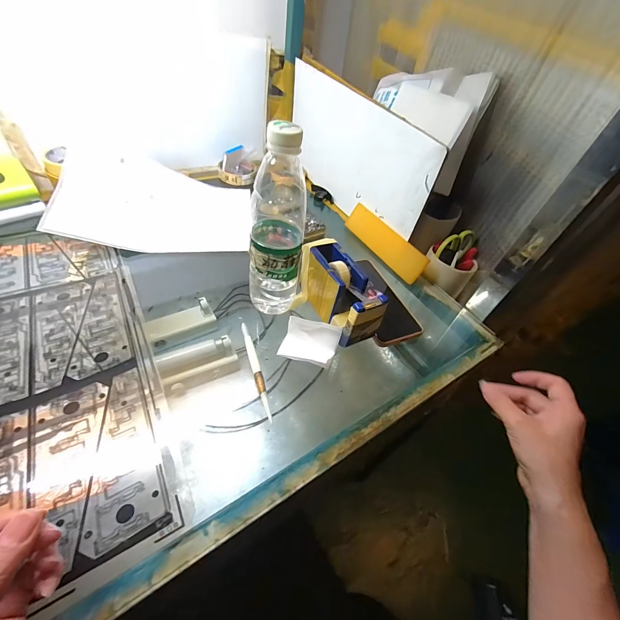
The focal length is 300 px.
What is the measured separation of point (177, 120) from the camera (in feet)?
2.23

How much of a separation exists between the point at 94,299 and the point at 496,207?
0.61 m

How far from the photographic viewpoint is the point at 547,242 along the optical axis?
35.8 centimetres

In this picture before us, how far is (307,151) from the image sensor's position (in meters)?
0.70

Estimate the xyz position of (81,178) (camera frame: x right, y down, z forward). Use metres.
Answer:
(-0.357, -0.205, 0.466)

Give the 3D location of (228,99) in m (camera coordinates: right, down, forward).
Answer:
(-0.200, -0.512, 0.727)

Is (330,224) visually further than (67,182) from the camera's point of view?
Yes

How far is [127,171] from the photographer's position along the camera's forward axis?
518 mm

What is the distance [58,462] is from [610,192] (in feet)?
2.03

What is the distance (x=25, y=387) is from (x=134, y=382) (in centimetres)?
10.7

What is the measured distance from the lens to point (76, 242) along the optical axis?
469mm

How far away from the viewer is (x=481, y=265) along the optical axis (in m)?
0.52

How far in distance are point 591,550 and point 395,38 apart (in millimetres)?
812

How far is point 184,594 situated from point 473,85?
815 millimetres

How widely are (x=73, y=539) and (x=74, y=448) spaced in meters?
0.07

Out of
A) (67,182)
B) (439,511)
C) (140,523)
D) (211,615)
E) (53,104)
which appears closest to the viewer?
(140,523)

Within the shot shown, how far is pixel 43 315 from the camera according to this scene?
36.9cm

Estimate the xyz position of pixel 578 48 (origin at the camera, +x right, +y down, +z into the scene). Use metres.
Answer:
(0.318, -0.310, 0.355)

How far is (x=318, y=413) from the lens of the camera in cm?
51.2

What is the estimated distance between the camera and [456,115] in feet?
1.45

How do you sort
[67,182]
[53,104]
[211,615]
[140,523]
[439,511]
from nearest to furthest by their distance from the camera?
[140,523] < [211,615] < [67,182] < [53,104] < [439,511]

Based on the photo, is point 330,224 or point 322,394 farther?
point 330,224

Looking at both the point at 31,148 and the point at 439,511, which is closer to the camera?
the point at 31,148
